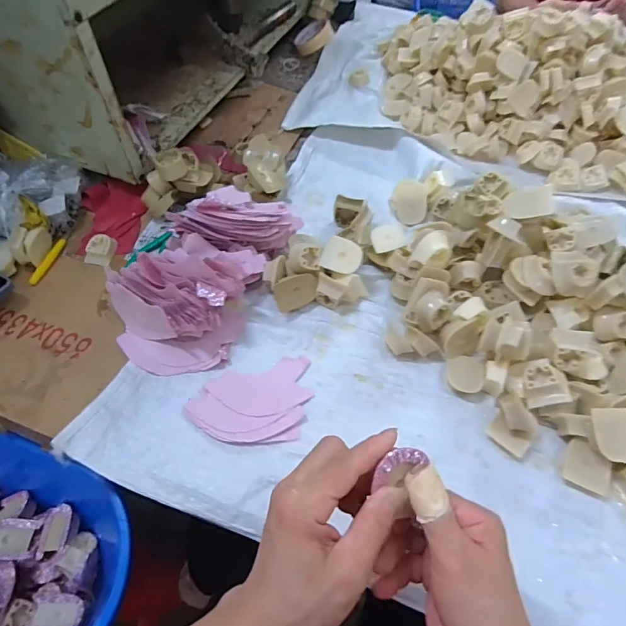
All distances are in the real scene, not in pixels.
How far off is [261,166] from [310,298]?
0.741 ft

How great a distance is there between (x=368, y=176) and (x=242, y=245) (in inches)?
10.61

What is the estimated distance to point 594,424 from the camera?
1.351ft

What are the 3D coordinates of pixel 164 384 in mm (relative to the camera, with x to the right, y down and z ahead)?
(-170, 82, 481)

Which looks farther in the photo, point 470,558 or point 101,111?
point 101,111

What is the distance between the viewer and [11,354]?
0.489 m

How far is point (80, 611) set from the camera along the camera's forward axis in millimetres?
504

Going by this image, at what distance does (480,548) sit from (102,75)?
0.598 metres

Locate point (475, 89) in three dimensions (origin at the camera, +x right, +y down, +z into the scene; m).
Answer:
(0.284, -0.390, 0.734)

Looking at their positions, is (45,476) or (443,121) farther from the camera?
(443,121)

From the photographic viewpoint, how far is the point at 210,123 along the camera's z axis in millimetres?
755

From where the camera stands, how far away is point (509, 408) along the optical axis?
16.75 inches

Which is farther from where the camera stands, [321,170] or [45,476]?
[321,170]

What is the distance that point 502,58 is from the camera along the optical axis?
68.7 centimetres

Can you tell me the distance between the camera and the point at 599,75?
66.8 centimetres

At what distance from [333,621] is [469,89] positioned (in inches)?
31.53

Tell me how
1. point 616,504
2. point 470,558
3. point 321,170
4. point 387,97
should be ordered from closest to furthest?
point 470,558 → point 616,504 → point 321,170 → point 387,97

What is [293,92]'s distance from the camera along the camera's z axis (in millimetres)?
820

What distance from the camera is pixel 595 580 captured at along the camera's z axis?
0.377 meters

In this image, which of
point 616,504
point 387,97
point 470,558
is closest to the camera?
point 470,558

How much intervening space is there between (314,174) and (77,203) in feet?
1.190

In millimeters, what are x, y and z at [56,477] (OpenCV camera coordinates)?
(-342, 220, 562)

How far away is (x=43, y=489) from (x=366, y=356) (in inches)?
18.11
